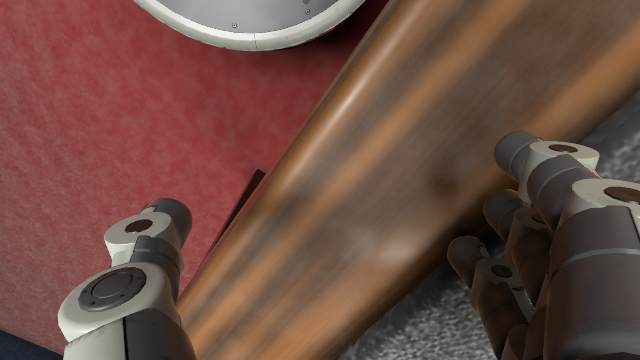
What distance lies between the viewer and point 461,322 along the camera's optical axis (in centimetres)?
19.9

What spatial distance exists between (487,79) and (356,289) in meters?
0.157

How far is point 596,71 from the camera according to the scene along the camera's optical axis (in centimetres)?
15.6

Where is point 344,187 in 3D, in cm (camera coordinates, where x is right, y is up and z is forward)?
(1.5, -0.5, 18.6)

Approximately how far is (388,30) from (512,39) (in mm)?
61

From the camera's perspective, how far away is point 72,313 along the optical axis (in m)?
0.085

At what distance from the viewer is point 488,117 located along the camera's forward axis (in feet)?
0.547

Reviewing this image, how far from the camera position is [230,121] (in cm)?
88.0

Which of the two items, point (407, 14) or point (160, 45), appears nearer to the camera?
point (407, 14)

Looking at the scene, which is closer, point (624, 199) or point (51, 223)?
point (624, 199)

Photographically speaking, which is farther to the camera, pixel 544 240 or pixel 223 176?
pixel 223 176

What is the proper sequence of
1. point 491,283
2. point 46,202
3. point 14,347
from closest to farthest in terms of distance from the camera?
1. point 491,283
2. point 46,202
3. point 14,347

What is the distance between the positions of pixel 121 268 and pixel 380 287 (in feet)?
0.547

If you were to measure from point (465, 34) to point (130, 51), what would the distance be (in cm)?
91.6

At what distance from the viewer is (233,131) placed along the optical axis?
2.925 feet

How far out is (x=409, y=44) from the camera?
0.501ft

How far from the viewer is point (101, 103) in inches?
34.08

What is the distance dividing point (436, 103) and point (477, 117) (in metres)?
0.025

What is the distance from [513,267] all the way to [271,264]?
0.143m

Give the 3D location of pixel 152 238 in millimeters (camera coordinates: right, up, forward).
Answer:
(-67, -23, 121)

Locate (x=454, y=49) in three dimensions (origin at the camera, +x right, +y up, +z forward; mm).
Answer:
(68, 66, 153)

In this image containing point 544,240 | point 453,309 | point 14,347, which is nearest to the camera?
point 544,240

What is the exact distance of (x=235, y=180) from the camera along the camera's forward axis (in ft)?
3.134
